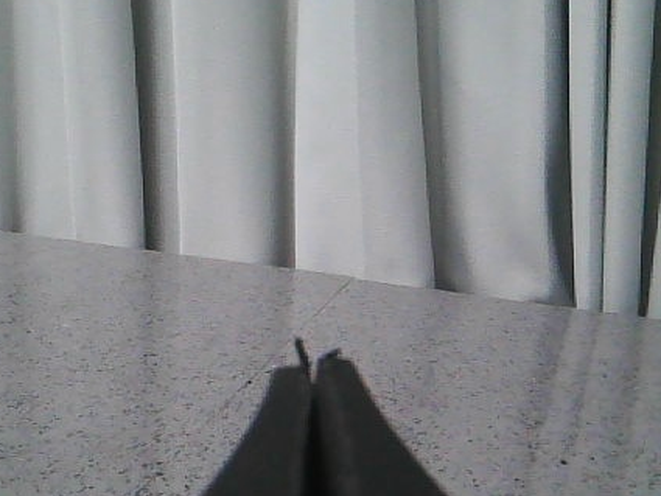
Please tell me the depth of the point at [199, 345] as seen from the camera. 51.4 cm.
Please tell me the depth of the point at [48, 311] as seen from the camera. 56.5 cm.
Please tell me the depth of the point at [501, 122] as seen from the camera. 65.2 cm.
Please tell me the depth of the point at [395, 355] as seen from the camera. 51.7 cm.
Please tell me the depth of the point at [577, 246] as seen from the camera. 63.8 cm.
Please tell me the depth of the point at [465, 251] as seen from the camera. 69.6 cm.
